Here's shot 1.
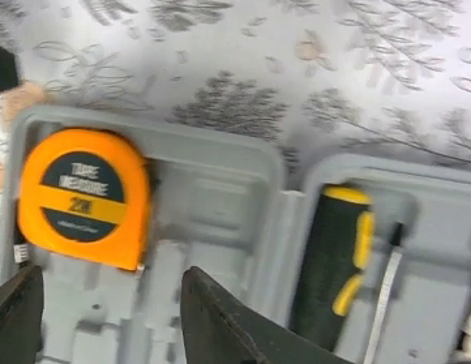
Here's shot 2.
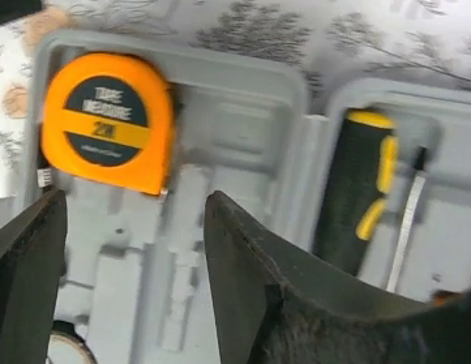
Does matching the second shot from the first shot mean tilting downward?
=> yes
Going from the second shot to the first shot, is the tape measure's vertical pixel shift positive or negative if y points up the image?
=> negative
